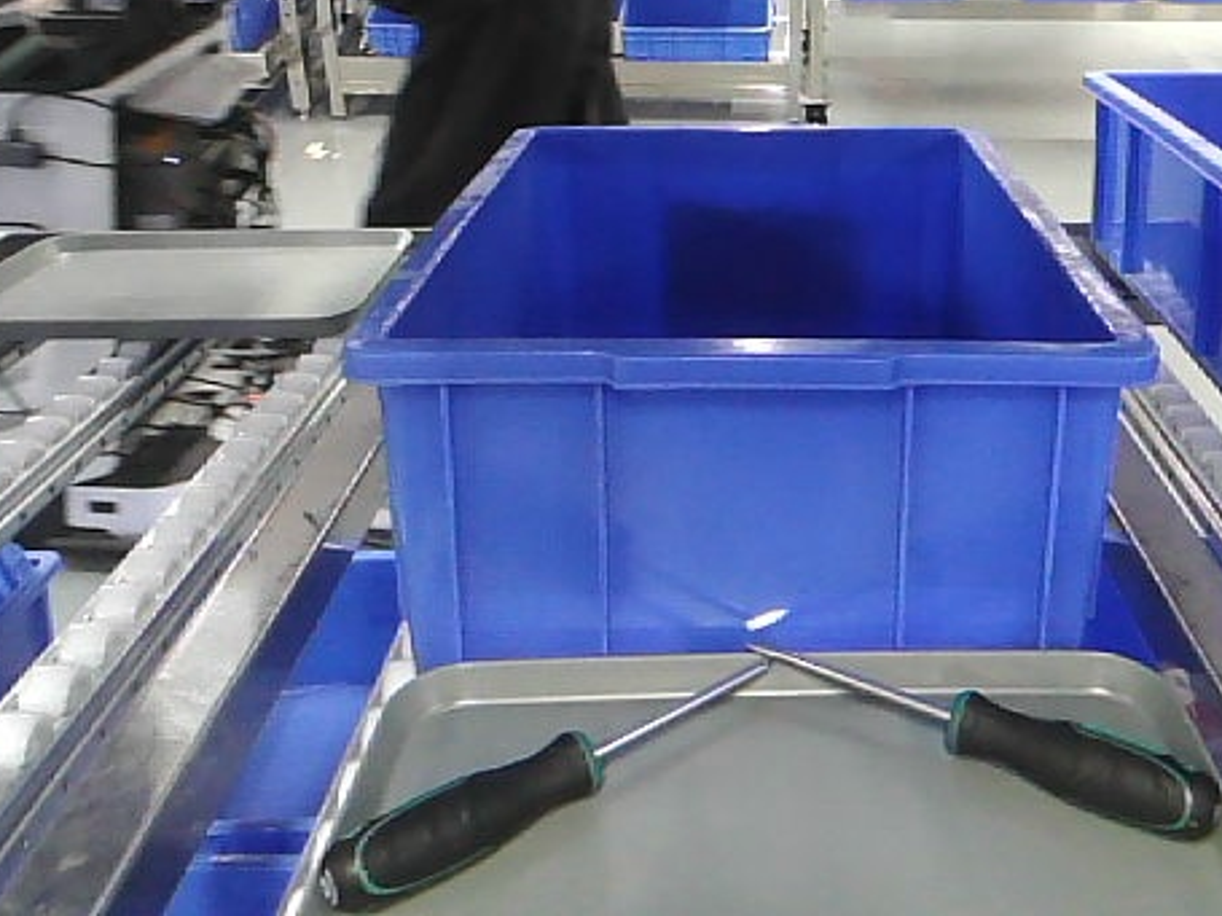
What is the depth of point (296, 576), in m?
0.675
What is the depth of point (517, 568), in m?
0.607
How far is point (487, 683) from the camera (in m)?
0.606
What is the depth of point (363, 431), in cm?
84.4
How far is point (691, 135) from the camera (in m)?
1.004
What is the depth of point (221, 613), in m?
0.640
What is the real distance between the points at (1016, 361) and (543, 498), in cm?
22.0
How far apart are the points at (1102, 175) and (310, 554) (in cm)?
80.5
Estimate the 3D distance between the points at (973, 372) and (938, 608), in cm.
12.7
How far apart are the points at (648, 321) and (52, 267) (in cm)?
59.2
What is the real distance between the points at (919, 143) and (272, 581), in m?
0.555
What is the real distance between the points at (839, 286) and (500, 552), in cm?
47.6
